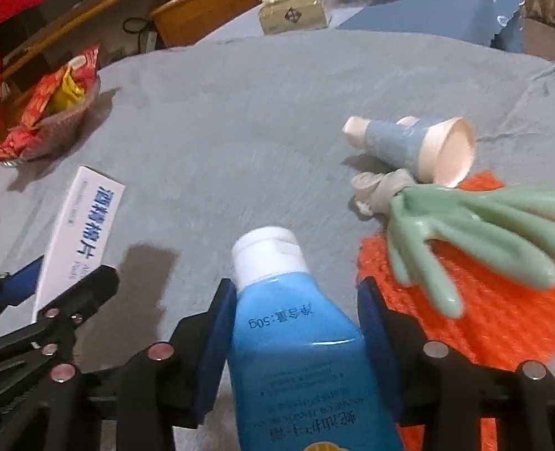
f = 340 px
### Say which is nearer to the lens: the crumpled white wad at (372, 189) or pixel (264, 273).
pixel (264, 273)

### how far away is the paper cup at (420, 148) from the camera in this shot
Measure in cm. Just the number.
19

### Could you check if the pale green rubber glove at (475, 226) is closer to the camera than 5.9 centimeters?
Nope.

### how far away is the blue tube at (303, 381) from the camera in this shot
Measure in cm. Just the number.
9

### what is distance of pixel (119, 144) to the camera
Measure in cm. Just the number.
45

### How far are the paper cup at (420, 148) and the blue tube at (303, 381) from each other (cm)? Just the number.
16

